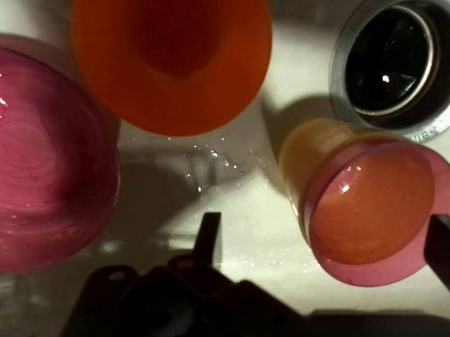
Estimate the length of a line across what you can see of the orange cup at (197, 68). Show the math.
Physical size ≈ 7.3 cm
Opposite edges: (80, 68), (267, 68)
Apparent size = 267 - 80 = 187 px
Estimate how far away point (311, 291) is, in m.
0.301
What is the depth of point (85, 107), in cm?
22.5
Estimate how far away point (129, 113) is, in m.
0.156
